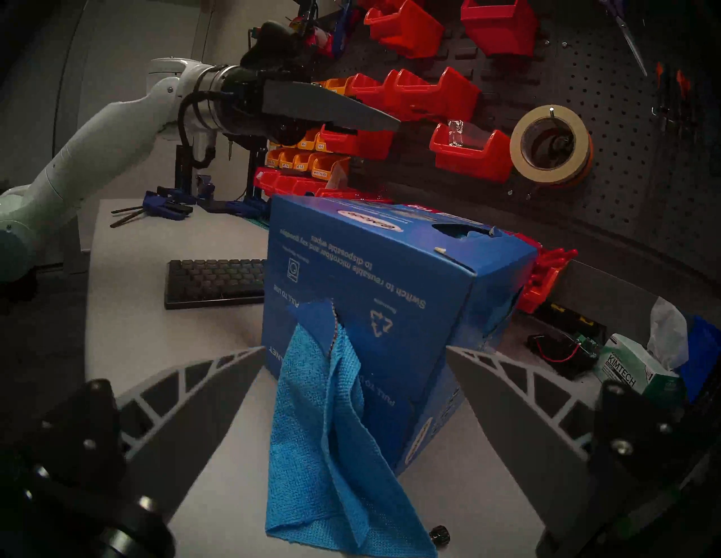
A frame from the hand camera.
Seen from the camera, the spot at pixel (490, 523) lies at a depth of 0.170 m.
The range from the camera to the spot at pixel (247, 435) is 0.212 m.
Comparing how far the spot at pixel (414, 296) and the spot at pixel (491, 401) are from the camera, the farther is the spot at pixel (414, 296).
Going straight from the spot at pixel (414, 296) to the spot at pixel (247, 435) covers 0.181 m.
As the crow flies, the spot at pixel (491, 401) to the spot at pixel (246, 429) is 0.212 m.
